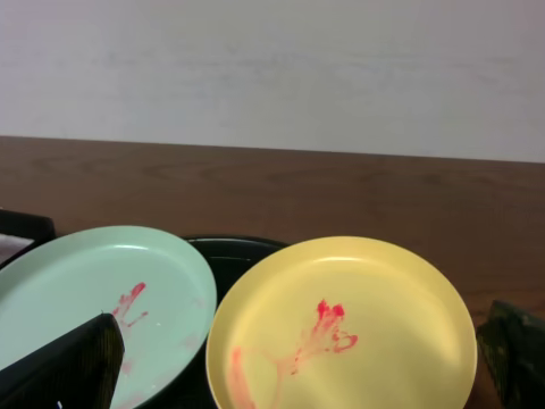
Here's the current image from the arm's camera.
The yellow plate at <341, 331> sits 27.9cm from the camera.
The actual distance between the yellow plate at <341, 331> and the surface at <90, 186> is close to 40.7cm.
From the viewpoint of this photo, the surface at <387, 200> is 45.7cm away.
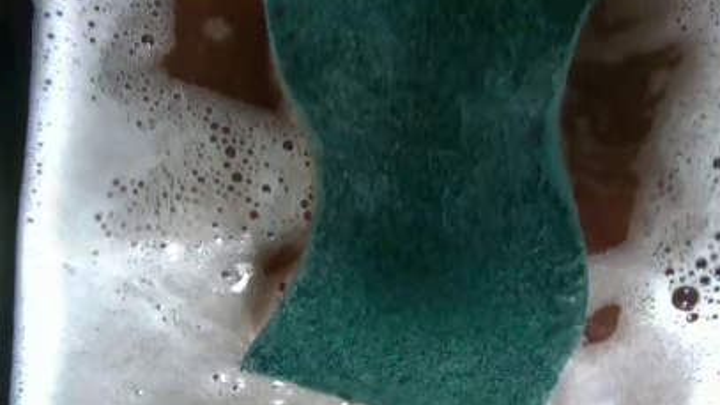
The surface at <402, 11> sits 10.5cm from the camera.
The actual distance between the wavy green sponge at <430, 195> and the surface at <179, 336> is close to 7.2cm.
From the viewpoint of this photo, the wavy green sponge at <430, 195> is 11.2cm away.
